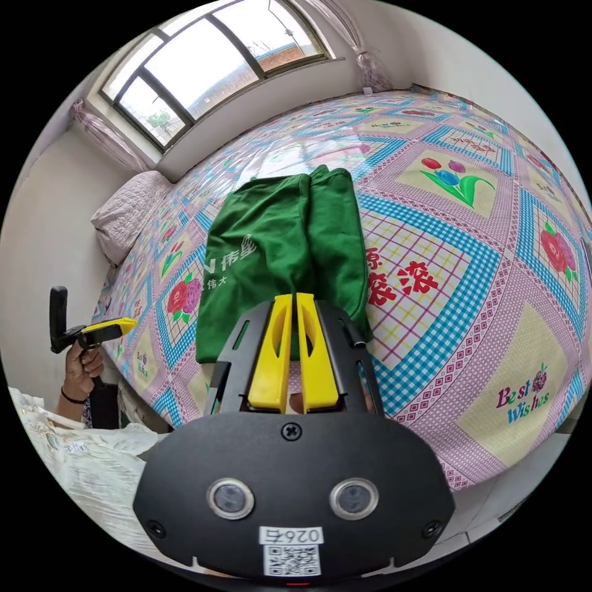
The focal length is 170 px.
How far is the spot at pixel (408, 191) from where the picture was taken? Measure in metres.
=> 0.230m
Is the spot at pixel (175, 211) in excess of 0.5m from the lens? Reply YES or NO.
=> YES
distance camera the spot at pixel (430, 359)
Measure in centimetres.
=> 14.5cm
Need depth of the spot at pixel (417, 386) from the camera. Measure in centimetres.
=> 14.2cm
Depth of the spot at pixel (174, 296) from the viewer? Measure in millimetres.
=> 399mm
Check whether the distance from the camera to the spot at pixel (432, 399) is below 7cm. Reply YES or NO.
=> NO
